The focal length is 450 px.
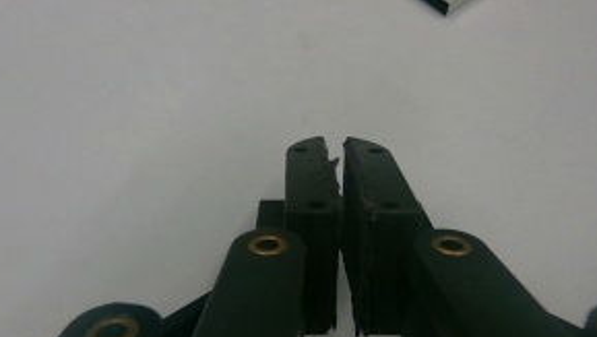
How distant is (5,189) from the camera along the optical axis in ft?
0.422

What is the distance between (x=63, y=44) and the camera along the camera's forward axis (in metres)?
0.159

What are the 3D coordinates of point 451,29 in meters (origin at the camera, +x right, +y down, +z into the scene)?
(0.054, -0.048, 0.159)

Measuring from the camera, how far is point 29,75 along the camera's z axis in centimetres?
15.1

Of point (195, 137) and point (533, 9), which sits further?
point (533, 9)

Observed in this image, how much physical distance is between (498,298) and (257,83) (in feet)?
0.348

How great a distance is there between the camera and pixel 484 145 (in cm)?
13.3

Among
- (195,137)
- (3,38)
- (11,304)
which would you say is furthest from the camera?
(3,38)

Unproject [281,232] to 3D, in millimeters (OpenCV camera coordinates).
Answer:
(-3, 11, 79)

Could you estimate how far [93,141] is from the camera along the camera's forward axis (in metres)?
0.137

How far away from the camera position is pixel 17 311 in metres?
0.110

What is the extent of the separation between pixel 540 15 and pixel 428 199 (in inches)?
3.53

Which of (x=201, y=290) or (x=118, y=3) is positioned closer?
(x=201, y=290)

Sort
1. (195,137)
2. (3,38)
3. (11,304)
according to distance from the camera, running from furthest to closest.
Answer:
(3,38) > (195,137) > (11,304)

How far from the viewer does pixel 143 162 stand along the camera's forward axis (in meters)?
0.133

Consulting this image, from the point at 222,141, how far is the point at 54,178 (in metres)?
0.049

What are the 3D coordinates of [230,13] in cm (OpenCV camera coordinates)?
(-2.5, -5.6, 16.5)

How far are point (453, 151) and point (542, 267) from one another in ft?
0.131

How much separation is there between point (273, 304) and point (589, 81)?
0.138m

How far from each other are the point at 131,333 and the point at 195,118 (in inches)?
3.57

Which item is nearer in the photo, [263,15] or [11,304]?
[11,304]

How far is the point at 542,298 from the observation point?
4.28 inches

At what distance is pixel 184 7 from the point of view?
0.168m
